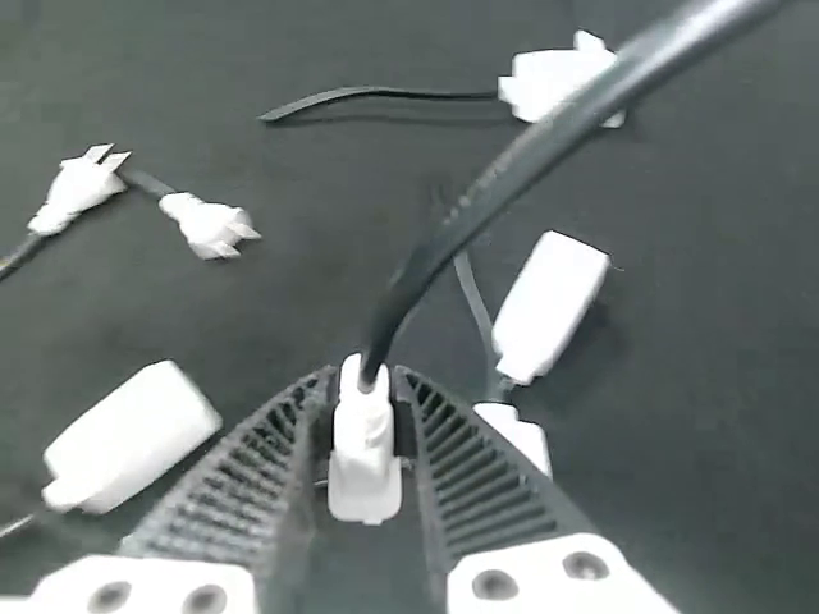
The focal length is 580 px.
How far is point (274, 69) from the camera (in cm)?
32.8
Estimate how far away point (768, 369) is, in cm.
21.6
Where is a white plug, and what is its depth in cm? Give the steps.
Location: (361, 464)
Opposite edges: (333, 440), (393, 440)
Apparent span = 393 − 333 = 60 px
Actual span ≈ 1.2 cm
Depth = focal length × actual span ÷ apparent span = 580 × 1.2 ÷ 60 = 11.6 cm
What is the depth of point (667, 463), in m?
0.201
